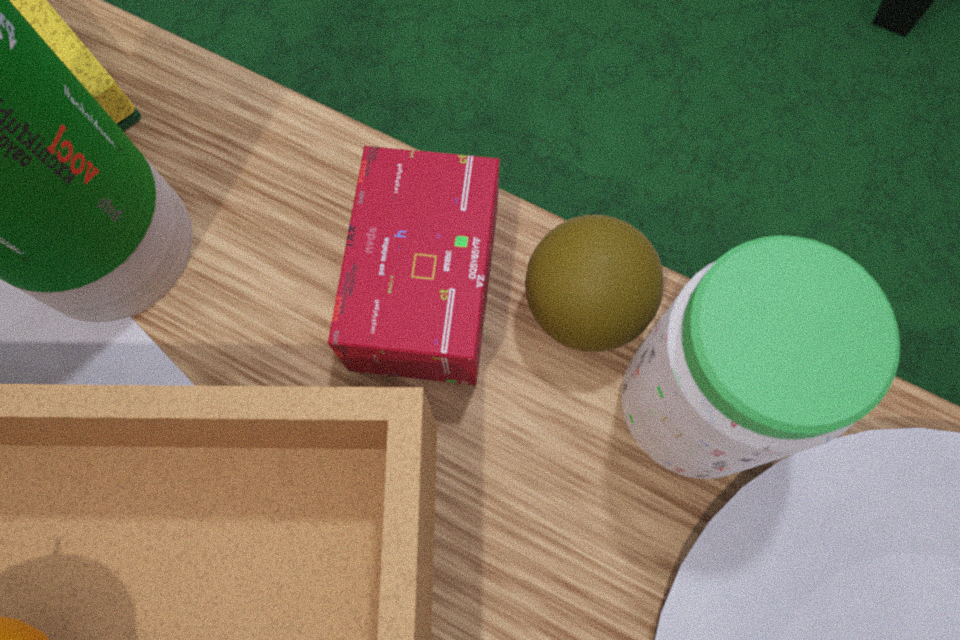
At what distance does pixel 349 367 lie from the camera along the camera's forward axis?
31.7 centimetres

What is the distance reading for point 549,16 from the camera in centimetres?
131.3

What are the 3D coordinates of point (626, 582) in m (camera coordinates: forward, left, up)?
(0.297, -0.059, -0.106)

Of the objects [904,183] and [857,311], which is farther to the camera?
[904,183]

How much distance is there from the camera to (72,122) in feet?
0.802

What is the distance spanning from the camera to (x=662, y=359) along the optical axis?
0.789ft

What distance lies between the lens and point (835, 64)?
4.189 feet

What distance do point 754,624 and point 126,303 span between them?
0.291 meters

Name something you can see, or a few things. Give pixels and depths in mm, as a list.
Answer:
- ball [594, 283]: 278 mm

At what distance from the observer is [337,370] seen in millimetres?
325

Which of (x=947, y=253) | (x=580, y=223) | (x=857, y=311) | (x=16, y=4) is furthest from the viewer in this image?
(x=947, y=253)

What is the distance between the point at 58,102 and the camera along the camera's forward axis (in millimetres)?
236

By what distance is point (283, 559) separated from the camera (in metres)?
0.299

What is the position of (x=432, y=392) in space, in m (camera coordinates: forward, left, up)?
(0.322, 0.021, -0.032)

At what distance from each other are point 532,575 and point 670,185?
1.010 meters

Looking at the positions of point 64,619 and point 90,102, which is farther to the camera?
point 64,619

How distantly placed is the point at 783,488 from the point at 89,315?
0.988 feet

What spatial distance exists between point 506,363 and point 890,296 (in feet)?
3.400
